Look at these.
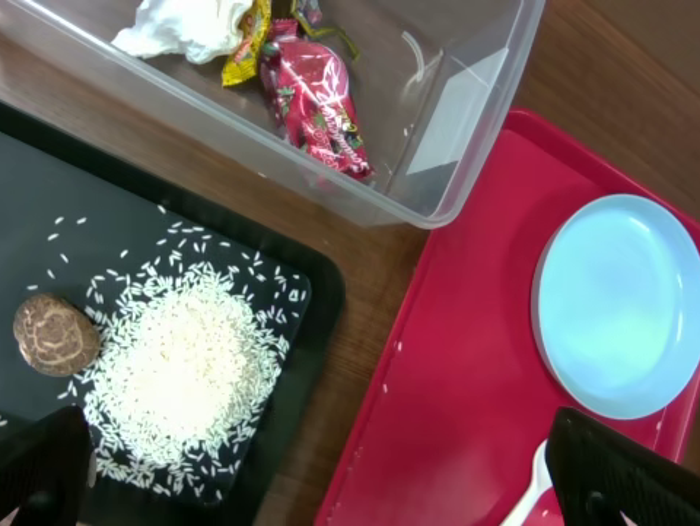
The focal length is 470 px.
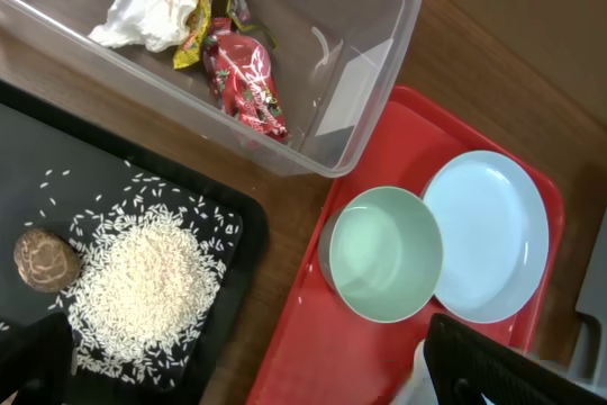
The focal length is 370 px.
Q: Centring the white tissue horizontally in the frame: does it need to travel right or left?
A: right
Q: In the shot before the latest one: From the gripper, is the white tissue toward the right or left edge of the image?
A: left
